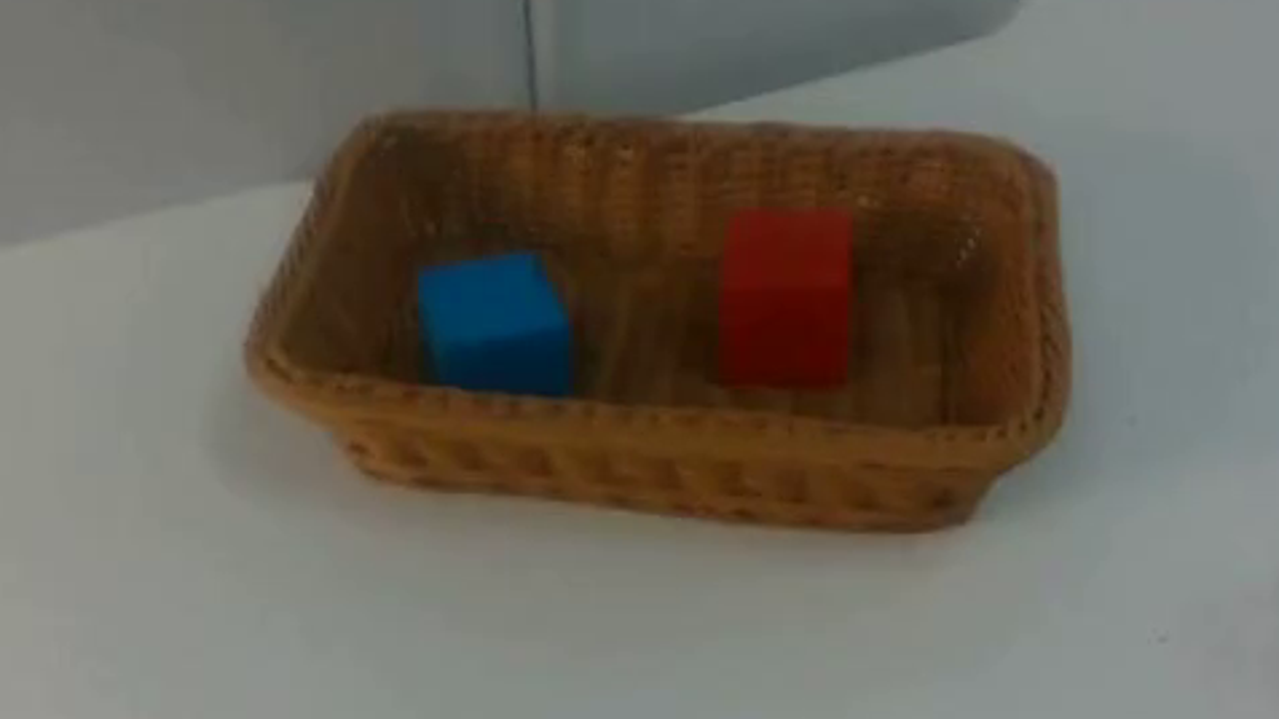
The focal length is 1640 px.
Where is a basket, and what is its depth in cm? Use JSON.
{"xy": [655, 478], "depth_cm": 59.9}
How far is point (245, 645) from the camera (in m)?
0.579
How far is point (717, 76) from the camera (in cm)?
85.3
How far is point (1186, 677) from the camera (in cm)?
55.6
